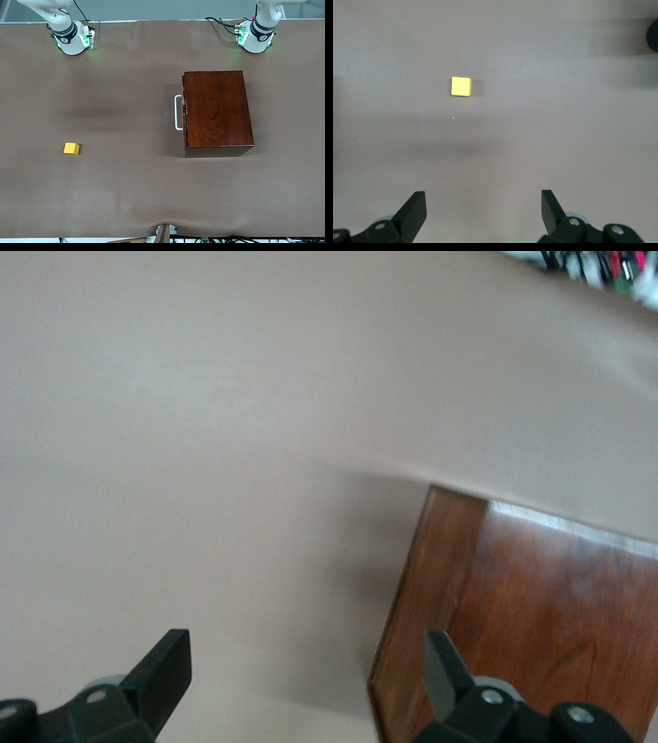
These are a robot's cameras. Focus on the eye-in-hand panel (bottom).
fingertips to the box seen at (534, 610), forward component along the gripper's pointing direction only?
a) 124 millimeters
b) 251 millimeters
b
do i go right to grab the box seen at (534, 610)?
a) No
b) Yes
b
